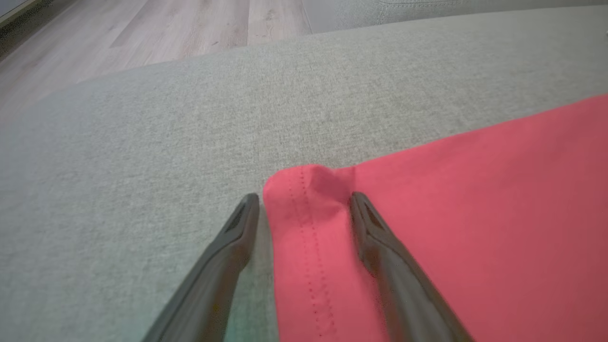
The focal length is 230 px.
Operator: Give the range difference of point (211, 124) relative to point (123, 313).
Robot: 2.2 inches
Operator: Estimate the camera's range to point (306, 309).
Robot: 3.1 inches
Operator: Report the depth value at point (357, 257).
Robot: 3.4 inches
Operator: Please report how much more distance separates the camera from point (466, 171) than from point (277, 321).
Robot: 0.9 inches
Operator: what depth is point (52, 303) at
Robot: 3.6 inches
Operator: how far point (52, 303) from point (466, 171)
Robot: 7.4 inches
